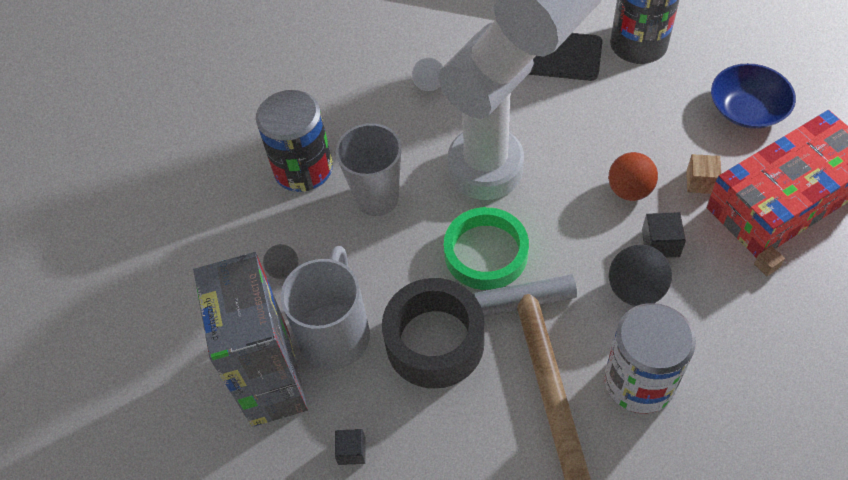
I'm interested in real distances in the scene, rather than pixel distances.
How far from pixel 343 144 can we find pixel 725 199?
43.4 cm

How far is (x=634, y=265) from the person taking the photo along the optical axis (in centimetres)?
94.3

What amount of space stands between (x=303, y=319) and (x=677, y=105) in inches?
21.26

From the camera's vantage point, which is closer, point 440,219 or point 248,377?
point 248,377

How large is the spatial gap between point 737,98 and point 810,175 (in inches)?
7.06

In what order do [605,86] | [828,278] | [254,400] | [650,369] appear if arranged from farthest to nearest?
[605,86]
[828,278]
[254,400]
[650,369]

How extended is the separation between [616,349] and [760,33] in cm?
56.6

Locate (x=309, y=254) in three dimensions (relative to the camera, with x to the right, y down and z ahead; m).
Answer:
(-0.134, 0.017, 1.049)

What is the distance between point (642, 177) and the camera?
40.12 inches

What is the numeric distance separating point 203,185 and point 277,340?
364mm

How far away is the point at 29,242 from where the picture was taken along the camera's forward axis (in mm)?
1080

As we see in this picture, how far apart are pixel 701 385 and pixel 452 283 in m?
0.280

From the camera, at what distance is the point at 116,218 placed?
3.581ft

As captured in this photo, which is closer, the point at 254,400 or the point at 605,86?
the point at 254,400

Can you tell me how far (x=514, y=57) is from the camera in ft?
2.815

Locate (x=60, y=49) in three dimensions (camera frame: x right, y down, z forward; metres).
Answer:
(-0.505, -0.264, 1.248)

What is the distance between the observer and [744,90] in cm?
113.5

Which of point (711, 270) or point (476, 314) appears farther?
point (711, 270)

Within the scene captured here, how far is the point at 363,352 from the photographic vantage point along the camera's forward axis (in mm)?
977

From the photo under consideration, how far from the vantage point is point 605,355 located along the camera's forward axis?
0.961 metres

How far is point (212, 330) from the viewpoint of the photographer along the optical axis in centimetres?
80.8

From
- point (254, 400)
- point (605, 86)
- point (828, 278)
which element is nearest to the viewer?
point (254, 400)

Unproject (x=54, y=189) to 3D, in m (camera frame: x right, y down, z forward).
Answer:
(-0.460, -0.063, 1.120)
